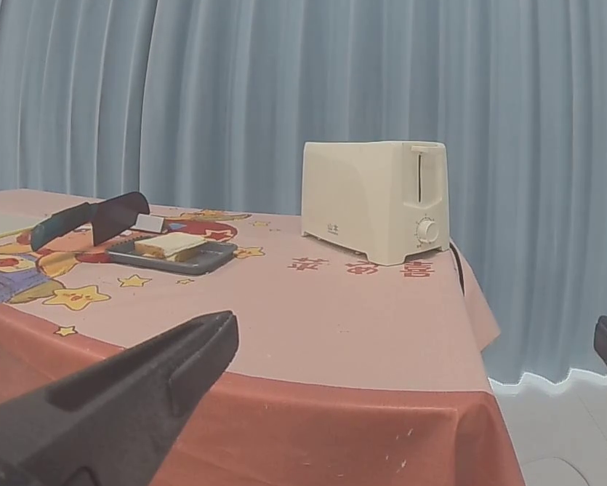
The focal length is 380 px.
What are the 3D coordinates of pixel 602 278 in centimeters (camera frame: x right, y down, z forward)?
(102.7, 18.9, 110.2)

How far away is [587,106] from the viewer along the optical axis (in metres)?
0.972

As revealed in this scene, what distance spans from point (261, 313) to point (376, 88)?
1031 mm

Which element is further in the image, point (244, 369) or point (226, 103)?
point (226, 103)

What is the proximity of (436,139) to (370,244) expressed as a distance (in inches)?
32.46

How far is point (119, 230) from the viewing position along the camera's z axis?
624 millimetres

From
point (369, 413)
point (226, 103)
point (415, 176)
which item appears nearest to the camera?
point (369, 413)

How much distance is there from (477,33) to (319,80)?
0.575 m

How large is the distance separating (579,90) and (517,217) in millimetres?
495

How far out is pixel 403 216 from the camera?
0.478 metres

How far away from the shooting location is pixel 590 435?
0.970 m

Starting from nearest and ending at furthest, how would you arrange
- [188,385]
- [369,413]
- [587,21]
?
1. [188,385]
2. [369,413]
3. [587,21]

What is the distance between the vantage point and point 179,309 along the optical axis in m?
0.375

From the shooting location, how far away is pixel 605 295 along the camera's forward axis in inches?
43.82

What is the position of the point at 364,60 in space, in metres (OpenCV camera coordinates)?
(0.184, -0.604, 1.164)

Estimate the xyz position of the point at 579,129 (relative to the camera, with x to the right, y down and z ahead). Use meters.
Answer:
(0.899, -0.338, 0.993)

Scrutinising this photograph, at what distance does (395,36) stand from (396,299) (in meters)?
1.062

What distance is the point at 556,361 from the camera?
4.001 feet

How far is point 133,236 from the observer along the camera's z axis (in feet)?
2.123

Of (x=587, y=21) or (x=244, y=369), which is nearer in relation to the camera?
(x=244, y=369)

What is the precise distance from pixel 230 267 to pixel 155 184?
1.131 meters

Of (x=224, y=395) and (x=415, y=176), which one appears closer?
(x=224, y=395)

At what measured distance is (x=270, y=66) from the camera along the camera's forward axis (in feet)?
4.172
